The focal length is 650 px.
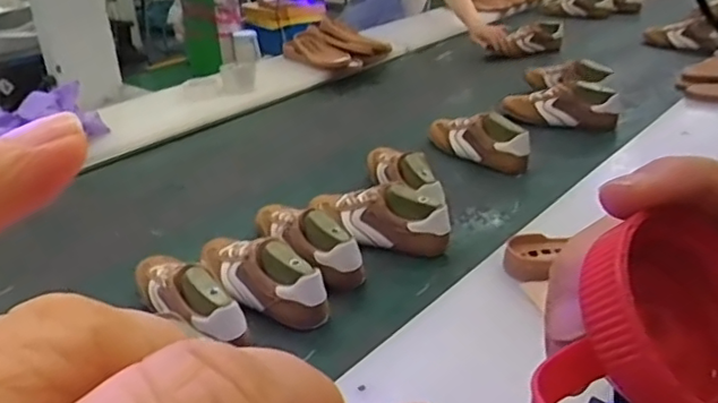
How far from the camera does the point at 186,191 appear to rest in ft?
4.023

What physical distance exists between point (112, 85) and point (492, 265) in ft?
4.075

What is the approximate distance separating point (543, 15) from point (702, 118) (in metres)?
1.492

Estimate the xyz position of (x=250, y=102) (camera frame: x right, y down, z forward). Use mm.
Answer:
(-294, -270, 1759)

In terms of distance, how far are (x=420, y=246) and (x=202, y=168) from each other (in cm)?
68.6

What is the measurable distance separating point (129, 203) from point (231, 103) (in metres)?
0.641

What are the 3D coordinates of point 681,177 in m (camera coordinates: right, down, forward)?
(0.082, -0.006, 0.164)

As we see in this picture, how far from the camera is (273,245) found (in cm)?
91.1

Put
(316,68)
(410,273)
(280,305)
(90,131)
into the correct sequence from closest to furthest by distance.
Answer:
(280,305) → (410,273) → (90,131) → (316,68)

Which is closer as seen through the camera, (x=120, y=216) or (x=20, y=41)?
(x=120, y=216)

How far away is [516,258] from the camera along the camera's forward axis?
2.859 feet

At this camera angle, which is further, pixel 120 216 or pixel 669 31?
pixel 669 31

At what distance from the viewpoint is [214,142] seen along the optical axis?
5.134 feet

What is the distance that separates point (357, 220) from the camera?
42.83 inches

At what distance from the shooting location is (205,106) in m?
1.747

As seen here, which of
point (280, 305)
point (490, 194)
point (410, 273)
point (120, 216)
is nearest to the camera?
point (280, 305)

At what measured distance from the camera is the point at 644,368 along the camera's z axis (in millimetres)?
143

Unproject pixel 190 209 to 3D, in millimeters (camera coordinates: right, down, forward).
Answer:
(-318, 16, 1222)

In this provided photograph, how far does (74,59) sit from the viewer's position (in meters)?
1.601

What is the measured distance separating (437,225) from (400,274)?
0.096 meters

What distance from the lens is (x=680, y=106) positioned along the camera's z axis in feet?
5.031

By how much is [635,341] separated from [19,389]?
0.122 meters

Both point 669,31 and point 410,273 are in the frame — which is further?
point 669,31
